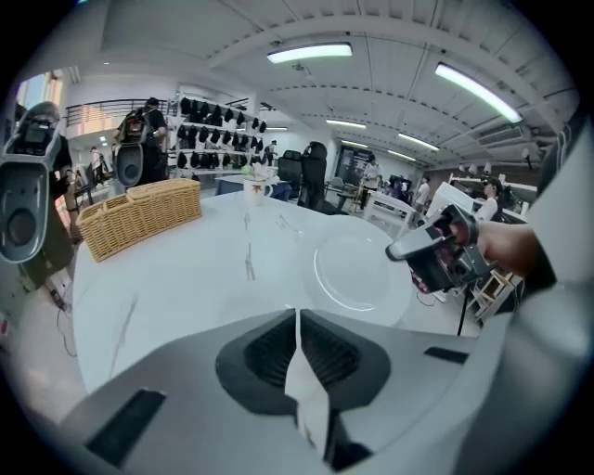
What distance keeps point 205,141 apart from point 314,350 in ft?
9.92

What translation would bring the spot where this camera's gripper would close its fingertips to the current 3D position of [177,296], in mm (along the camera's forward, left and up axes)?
(45, 175, -25)

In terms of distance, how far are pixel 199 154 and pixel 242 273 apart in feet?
9.06

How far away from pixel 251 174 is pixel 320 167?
109.4 centimetres

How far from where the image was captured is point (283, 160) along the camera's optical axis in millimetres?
2472

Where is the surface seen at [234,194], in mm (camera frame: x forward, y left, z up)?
(598, 286, 216)

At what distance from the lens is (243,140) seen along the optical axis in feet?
8.39

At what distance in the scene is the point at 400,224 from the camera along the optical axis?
5.247 feet

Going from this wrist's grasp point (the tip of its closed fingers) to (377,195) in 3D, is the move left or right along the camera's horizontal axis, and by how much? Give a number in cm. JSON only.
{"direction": "right", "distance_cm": 106.2}

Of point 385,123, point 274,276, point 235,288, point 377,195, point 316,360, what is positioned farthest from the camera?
point 385,123

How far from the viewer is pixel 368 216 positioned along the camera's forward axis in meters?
1.85

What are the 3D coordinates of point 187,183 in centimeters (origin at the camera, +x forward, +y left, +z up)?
(31.2, 30.0, 16.0)

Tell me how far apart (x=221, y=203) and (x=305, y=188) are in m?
1.23

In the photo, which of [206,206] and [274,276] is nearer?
[274,276]

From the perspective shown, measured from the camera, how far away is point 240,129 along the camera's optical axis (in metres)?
2.46

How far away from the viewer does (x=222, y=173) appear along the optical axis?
255.5cm

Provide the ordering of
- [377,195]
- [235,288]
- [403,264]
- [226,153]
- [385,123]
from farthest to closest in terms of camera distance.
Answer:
[385,123]
[226,153]
[377,195]
[235,288]
[403,264]

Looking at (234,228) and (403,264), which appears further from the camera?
(234,228)

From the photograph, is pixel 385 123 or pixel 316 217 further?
pixel 385 123

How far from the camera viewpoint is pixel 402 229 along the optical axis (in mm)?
1568

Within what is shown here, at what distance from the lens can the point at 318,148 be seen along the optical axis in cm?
124.3

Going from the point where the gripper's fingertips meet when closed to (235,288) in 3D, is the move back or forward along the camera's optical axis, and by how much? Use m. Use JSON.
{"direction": "forward", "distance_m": 0.082}

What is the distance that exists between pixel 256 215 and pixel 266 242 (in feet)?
0.52

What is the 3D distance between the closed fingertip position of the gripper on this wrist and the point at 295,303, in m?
0.09

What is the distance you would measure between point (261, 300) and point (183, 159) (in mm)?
2681

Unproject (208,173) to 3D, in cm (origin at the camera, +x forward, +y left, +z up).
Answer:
(219.8, 162.7, 126.6)

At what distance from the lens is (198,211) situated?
1.150 feet
